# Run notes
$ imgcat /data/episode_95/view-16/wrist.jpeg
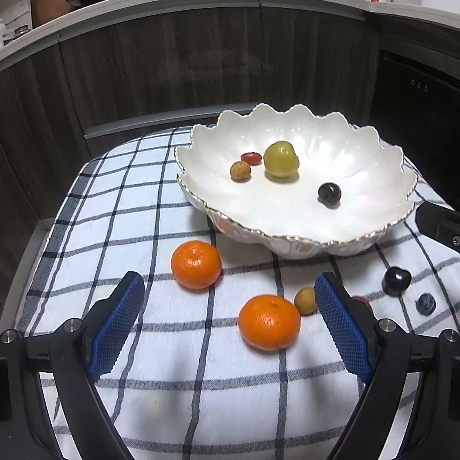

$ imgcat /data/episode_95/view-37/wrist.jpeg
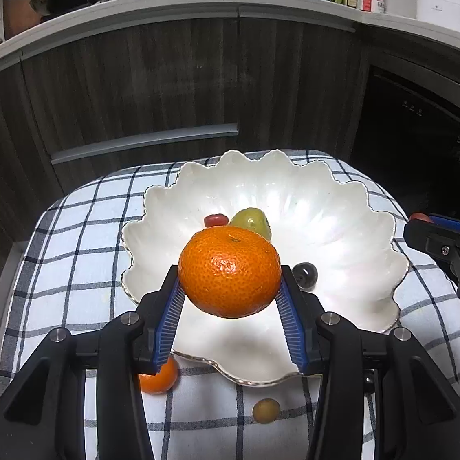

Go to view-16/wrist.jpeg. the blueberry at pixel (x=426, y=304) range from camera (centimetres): 16
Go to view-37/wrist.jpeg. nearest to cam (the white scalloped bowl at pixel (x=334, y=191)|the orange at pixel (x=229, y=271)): orange
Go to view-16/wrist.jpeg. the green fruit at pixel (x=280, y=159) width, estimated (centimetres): 4
